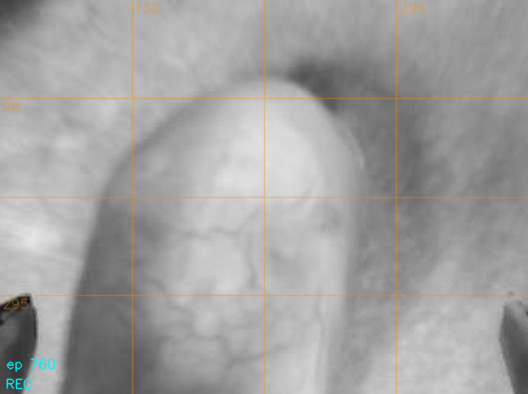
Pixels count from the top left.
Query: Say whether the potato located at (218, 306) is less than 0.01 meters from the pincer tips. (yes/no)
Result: no
